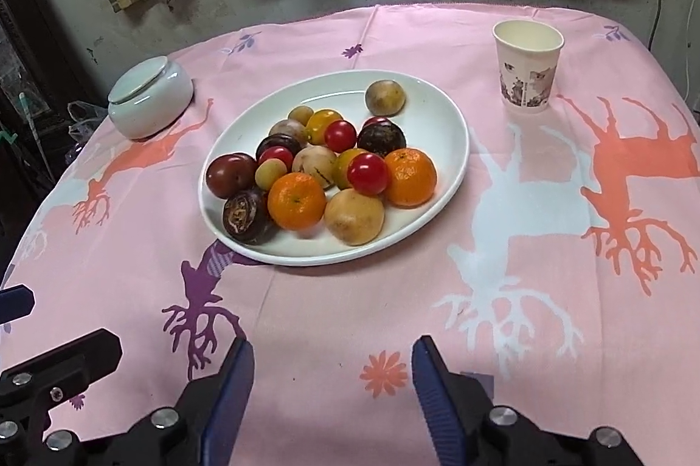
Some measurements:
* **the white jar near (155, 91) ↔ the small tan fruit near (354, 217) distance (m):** 0.380
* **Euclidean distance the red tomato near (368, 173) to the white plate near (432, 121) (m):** 0.130
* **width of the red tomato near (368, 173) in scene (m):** 0.032
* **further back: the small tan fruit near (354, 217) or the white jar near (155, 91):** white jar
